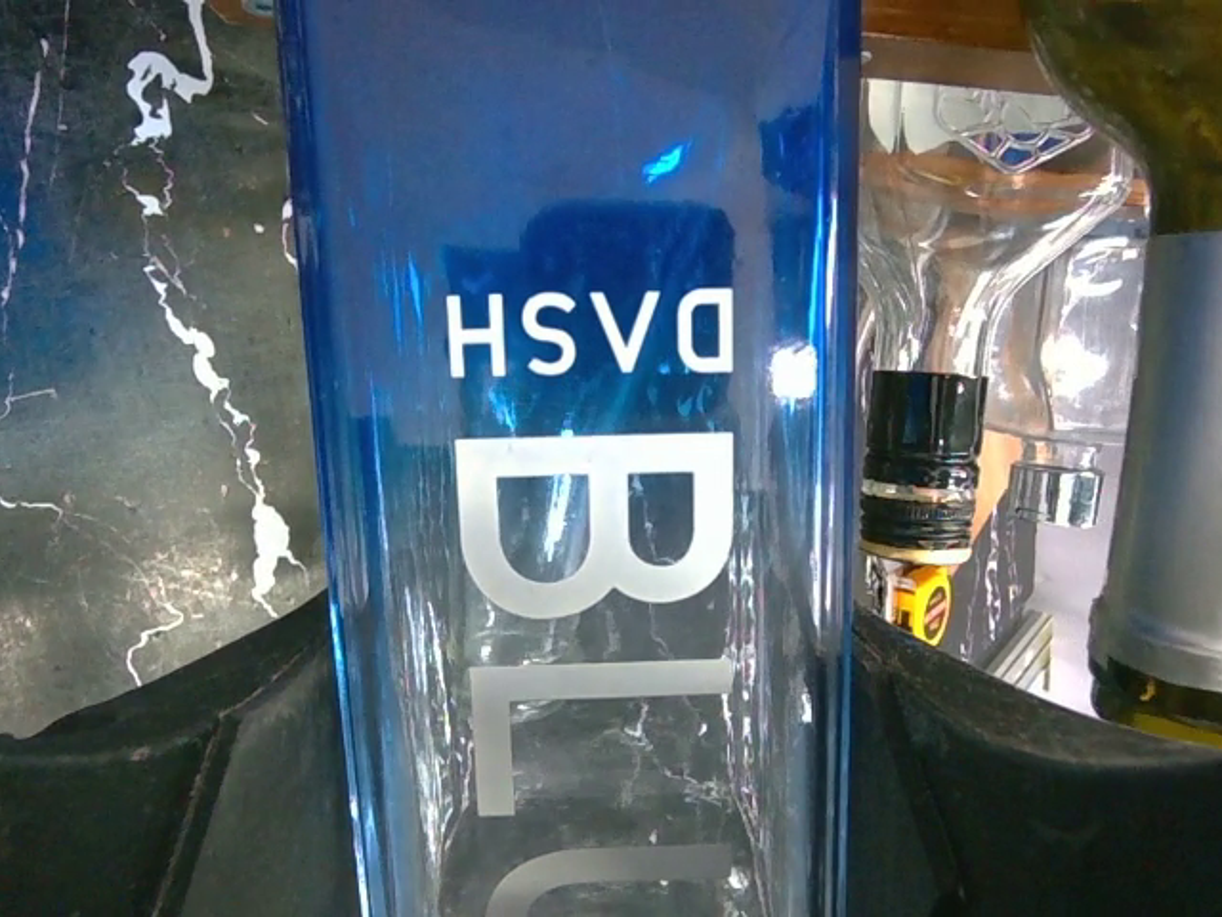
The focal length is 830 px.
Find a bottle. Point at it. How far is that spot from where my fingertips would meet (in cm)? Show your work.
Where the fingertips would meet: at (594, 565), depth ≈ 14.9 cm
Bottle: at (573, 161), depth ≈ 8.1 cm
Forward = object depth − fingertip depth = 8.1 − 14.9 = -6.8 cm
Right of the fingertips ≈ -0.1 cm
Down from the fingertips ≈ -4.8 cm
Total distance = √(forward² + right² + down²) = √((-6.8)² + (-0.1)² + (-4.8)²) = 8.3 cm
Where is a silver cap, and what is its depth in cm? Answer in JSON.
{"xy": [1053, 491], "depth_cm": 32.1}
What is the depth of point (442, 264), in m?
0.083
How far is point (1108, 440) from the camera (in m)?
0.307
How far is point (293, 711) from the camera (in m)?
0.086
